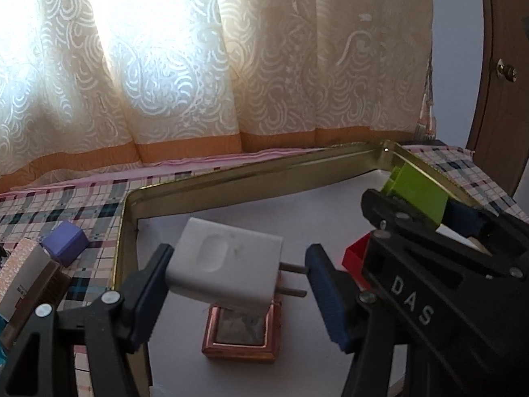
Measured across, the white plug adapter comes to 4.6 cm.
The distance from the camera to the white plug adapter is 10.1 cm.
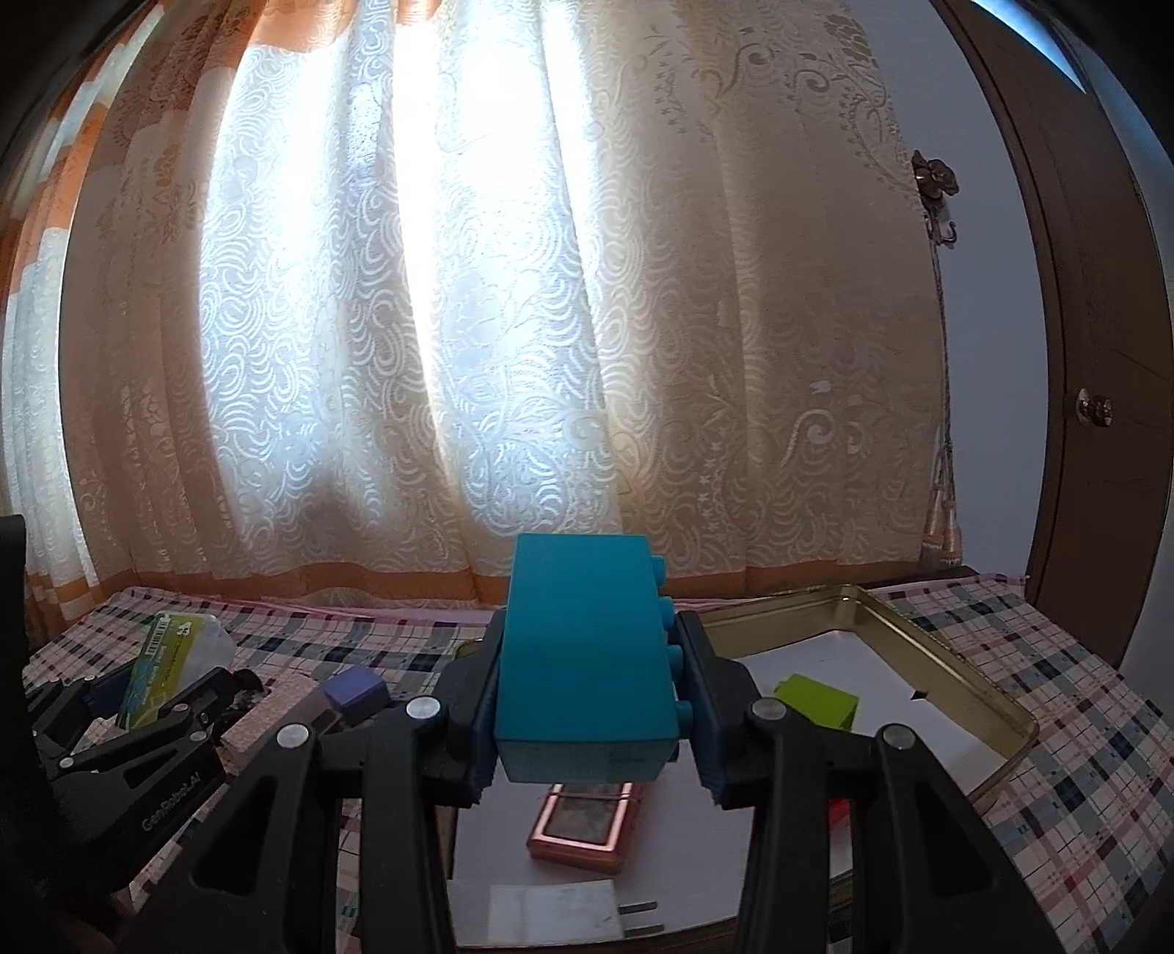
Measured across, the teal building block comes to 3.9 cm.
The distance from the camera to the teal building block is 9.3 cm.
